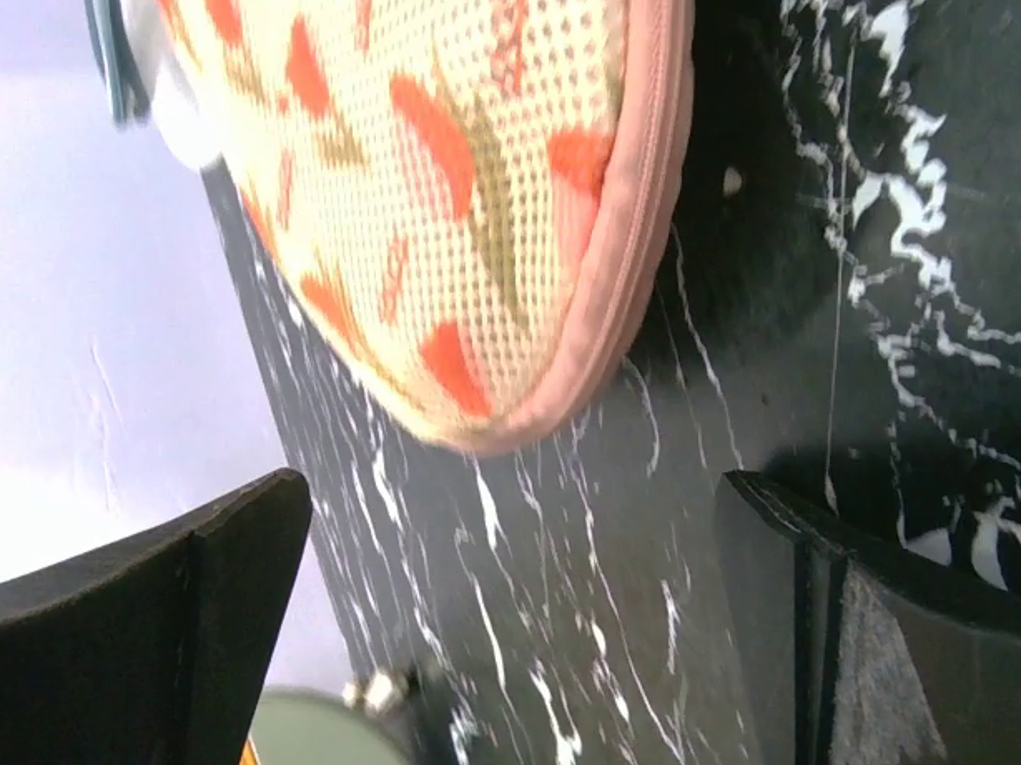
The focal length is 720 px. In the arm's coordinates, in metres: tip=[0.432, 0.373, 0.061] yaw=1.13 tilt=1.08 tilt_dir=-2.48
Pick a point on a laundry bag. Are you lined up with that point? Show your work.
Laundry bag: pixel (453, 130)
Going straight down, the gripper lands at: (664, 434)
Error right in the picture ~ -0.013 m
Error up in the picture ~ 0.068 m
Picture right, in the arm's axes = (cos(yaw), sin(yaw)) = (cos(1.13), sin(1.13)) = (0.427, 0.904)
Picture up, in the arm's axes = (-sin(yaw), cos(yaw)) = (-0.904, 0.427)
Move = error right * picture right + error up * picture up = -0.013 * (0.427, 0.904) + 0.068 * (-0.904, 0.427) = (-0.067, 0.017) m
New position = tip + move = (0.432, 0.373) + (-0.067, 0.017) = (0.365, 0.390) m
Distance to move = sqrt((-0.067)**2 + 0.017**2) = 0.069 m
Lined up (within 0.02 m)? 0.069 >= 0.02, so no
